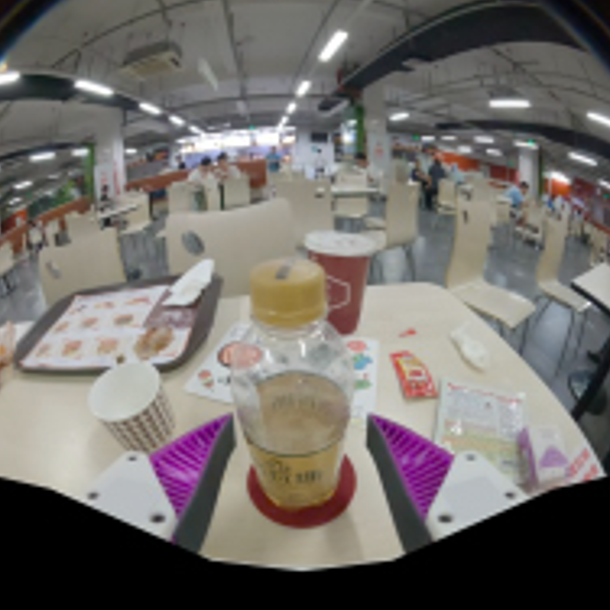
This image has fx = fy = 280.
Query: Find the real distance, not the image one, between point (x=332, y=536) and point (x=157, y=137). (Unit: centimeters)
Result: 857.8 centimeters
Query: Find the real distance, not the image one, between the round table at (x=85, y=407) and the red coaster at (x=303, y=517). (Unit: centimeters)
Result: 28.4 centimeters
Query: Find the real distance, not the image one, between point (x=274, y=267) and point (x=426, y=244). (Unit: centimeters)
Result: 390.0 centimeters
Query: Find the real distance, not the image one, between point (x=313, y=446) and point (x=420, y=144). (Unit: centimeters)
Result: 852.8 centimeters
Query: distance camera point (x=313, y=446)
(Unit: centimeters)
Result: 11.6 centimeters
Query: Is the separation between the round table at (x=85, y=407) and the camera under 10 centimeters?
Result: no
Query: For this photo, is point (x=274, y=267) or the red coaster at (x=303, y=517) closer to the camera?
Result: point (x=274, y=267)
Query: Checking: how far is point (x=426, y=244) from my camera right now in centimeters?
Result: 354.5 centimeters
